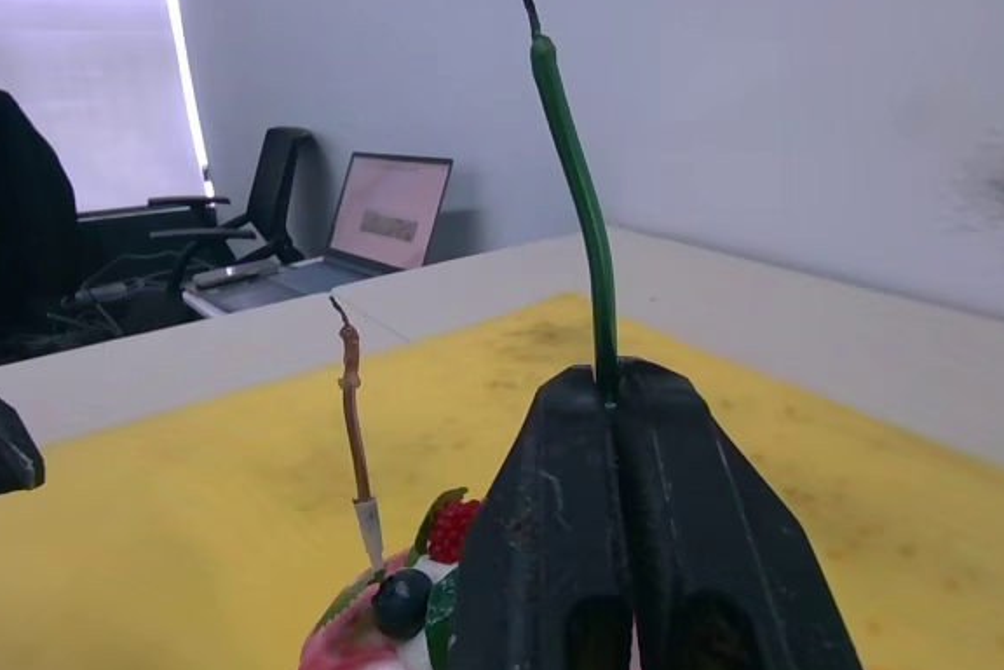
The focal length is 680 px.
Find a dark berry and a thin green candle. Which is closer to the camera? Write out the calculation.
Dark berry: at (400, 602), depth ≈ 15.0 cm
Thin green candle: at (542, 53), depth ≈ 8.6 cm
Depths: 8.6 < 15.0
Closer to the camera: thin green candle
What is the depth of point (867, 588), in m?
0.26
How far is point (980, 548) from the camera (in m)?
0.28
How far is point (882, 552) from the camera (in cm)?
28.4
